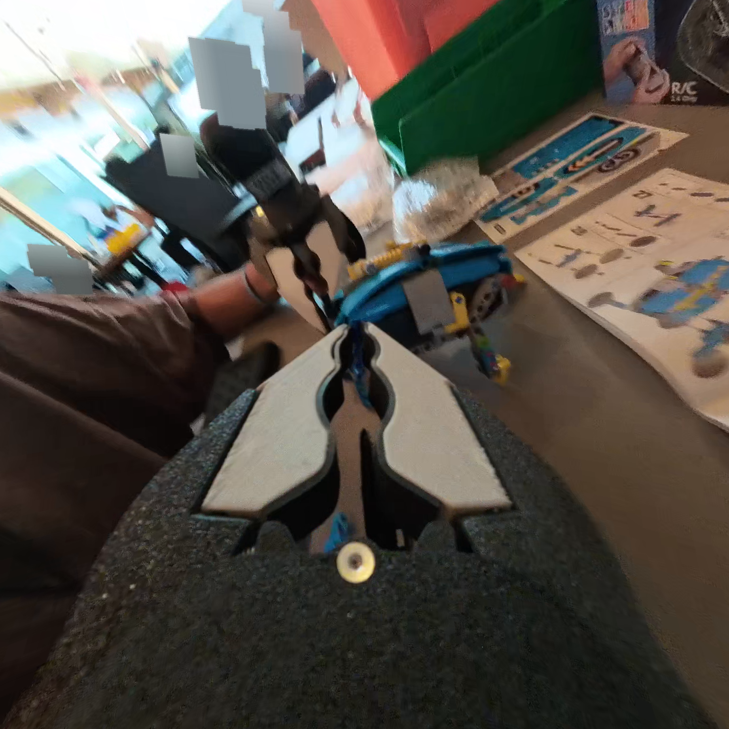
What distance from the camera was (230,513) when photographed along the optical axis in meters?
0.063

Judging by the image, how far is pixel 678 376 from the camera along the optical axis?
0.167 metres

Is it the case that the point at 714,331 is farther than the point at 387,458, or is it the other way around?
the point at 714,331

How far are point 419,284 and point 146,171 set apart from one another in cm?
139.5

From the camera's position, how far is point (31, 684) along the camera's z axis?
22.4 cm

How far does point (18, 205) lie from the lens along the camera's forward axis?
12.351 feet

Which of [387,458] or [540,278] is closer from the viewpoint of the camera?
[387,458]

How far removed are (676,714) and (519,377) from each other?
7.90 inches

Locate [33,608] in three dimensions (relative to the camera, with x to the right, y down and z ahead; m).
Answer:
(-0.252, 0.184, 0.242)

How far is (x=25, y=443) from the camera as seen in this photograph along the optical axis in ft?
0.917

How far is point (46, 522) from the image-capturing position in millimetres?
268

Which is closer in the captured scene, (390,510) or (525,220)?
(390,510)

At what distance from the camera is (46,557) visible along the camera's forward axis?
0.852ft

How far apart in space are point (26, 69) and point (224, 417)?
21.796ft

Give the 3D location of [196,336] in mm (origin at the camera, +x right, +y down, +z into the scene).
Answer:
(-253, -43, 474)

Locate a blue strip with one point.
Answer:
(360, 369)

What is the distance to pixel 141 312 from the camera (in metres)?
0.427

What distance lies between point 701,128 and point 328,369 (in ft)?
1.283
